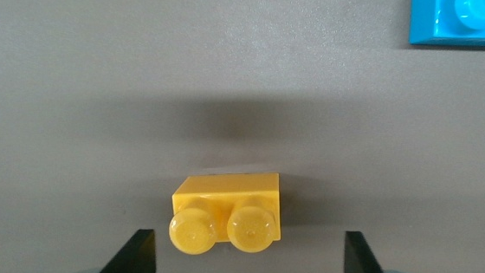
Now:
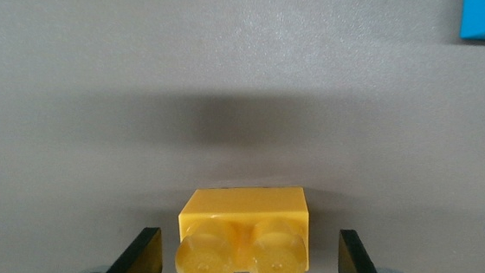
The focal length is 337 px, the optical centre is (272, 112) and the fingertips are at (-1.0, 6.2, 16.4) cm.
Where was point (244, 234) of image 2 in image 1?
[227, 209]
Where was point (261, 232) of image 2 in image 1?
[239, 207]
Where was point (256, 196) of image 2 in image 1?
[239, 180]
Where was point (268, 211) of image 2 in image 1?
[247, 192]
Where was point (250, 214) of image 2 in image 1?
[232, 194]
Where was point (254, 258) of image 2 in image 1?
[232, 227]
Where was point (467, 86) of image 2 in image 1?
[416, 84]
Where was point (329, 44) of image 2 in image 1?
[298, 51]
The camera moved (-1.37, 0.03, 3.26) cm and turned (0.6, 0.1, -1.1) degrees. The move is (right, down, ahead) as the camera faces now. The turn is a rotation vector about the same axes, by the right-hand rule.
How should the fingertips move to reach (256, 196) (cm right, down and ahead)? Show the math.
Match in image 1: (239, 180)
Lens distortion: small
With the camera's turn undone = (239, 180) rotated by (-0.6, -0.1, 1.1) degrees = (237, 183)
Disparity in x = 237 − 256 = -19 px
Pixels from centre = 237 − 272 = -35 px
Depth = (focal length × move right − pixels from centre × move ahead) / disparity = (337 × (-1.37) − (-35) × 3.26) / (-19) = (-461.69 − (-114.1)) / (-19) = -347.59 / (-19) = 18.3 cm
Right of the camera = (x − centre x) × depth / focal length = (256 − 272) × 18.3 / 337 = -0.9 cm
Down from the camera = (y − centre y) × depth / focal length = (196 − 112) × 18.3 / 337 = 4.6 cm
From the fingertips = (right, down, depth) − fingertips = (-0.9, 4.6, 18.3) − (-1.0, 6.2, 16.4) = (0.1, -1.6, 1.9) cm
Is that point where the fingertips would close? no
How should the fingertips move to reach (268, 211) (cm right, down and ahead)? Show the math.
Match in image 1: (247, 192)
Lens distortion: small
With the camera's turn undone = (247, 192) rotated by (-0.6, -0.1, 1.1) degrees = (245, 195)
Disparity in x = 245 − 268 = -23 px
Pixels from centre = 245 − 272 = -27 px
Depth = (focal length × move right − pixels from centre × move ahead) / disparity = (337 × (-1.37) − (-27) × 3.26) / (-23) = (-461.69 − (-88.02)) / (-23) = -373.67 / (-23) = 16.2 cm
Right of the camera = (x − centre x) × depth / focal length = (268 − 272) × 16.2 / 337 = -0.2 cm
Down from the camera = (y − centre y) × depth / focal length = (211 − 112) × 16.2 / 337 = 4.8 cm
From the fingertips = (right, down, depth) − fingertips = (-0.2, 4.8, 16.2) − (-1.0, 6.2, 16.4) = (0.8, -1.4, -0.2) cm
Is that point where the fingertips would close? maybe
